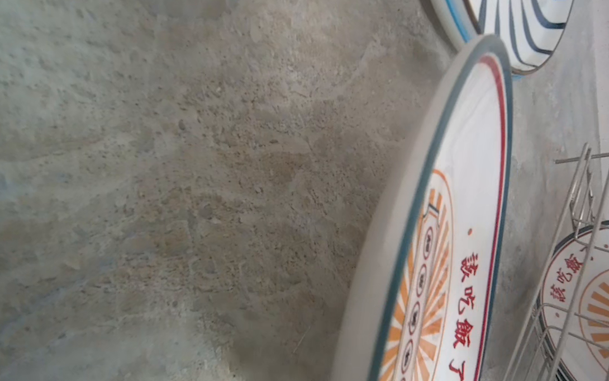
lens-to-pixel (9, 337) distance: 10 cm.
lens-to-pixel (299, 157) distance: 15 cm.
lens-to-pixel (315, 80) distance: 16 cm.
